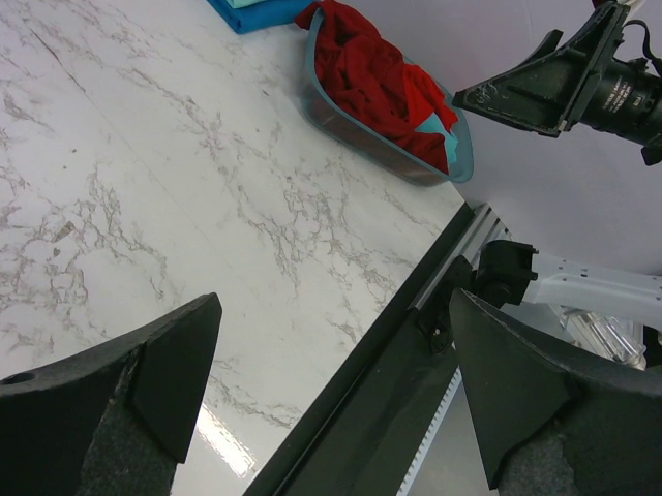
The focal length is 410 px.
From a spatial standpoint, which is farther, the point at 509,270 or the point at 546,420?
the point at 509,270

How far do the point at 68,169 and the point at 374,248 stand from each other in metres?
0.400

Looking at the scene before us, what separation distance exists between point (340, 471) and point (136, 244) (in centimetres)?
32.7

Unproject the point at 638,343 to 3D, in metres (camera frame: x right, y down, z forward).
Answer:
(0.670, 0.208, 0.889)

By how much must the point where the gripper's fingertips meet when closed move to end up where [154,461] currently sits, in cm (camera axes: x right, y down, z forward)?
(-4.3, 3.3, -5.1)

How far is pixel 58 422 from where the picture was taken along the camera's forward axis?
6.4 centimetres

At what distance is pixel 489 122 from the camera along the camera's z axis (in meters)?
0.791

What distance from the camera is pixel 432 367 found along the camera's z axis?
585 mm

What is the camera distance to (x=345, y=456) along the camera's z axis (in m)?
0.453

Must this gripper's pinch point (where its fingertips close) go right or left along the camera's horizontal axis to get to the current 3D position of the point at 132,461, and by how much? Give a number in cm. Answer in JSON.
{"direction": "left", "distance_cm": 4.3}

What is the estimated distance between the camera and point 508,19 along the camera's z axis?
68.9 cm

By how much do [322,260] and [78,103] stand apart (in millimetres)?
334

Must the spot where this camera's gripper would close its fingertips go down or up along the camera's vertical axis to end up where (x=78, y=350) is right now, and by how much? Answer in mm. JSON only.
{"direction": "down", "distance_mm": 69}

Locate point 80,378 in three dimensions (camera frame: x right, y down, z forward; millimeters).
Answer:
(-46, 23, 72)

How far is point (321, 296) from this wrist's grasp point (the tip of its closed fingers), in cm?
37.8

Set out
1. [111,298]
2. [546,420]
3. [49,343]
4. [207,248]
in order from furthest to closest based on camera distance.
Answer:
[207,248] → [111,298] → [49,343] → [546,420]

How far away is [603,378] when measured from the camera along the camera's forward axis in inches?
2.94

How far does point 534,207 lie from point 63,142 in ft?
2.644

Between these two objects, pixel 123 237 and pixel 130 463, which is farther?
pixel 123 237

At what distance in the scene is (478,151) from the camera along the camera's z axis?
0.833 m

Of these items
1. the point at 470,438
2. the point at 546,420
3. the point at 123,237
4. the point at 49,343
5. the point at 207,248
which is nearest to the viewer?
the point at 546,420

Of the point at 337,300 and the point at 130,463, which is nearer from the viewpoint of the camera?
the point at 130,463

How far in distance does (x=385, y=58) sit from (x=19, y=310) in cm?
62.0

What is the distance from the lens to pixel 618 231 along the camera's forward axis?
0.771 meters

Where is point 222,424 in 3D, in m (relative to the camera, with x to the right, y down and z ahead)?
(-0.112, 0.171, 0.394)

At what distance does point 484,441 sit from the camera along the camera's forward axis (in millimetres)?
116

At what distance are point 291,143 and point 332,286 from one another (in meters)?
0.226
